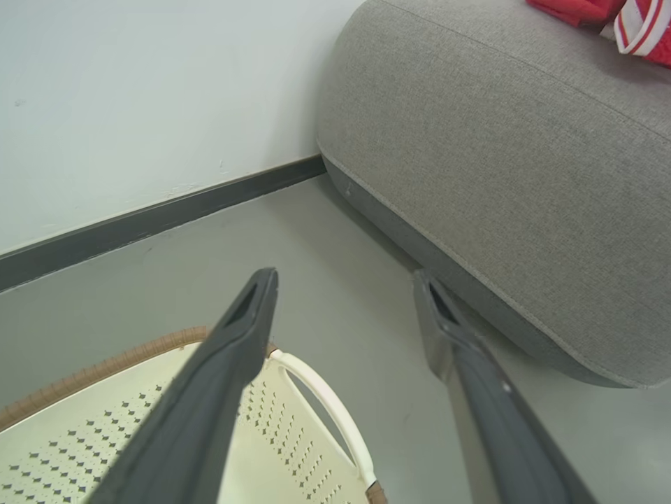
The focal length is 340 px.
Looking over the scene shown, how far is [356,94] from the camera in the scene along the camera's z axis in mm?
430

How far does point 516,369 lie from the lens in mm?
450

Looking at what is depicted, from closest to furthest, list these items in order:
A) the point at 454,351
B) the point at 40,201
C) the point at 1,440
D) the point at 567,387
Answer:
the point at 454,351, the point at 1,440, the point at 40,201, the point at 567,387

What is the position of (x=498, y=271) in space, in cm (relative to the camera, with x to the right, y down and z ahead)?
(18.6, 2.2, 37.7)

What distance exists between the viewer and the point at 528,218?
332 millimetres

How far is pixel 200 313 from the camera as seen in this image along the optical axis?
422 mm

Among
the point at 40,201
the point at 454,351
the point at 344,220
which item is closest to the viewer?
the point at 454,351

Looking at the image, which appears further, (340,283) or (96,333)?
(340,283)

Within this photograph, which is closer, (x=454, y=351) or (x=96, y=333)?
(x=454, y=351)

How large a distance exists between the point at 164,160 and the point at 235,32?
0.179 m

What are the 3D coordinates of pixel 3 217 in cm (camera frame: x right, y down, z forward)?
(-35.6, -3.8, 35.3)

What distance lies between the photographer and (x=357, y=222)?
59.8 cm

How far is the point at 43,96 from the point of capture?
1.046ft

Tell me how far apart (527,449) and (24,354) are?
475 millimetres

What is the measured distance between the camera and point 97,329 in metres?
0.382

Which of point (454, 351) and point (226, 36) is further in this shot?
point (226, 36)

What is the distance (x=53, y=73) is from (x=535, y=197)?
0.473 m

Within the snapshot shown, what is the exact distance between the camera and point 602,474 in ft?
1.221

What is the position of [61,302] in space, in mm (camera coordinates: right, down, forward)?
(-327, 60, 394)

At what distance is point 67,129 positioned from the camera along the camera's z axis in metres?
0.349

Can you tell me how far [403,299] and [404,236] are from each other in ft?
0.312

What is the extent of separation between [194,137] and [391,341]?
14.88 inches

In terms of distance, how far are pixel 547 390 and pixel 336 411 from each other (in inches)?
14.83
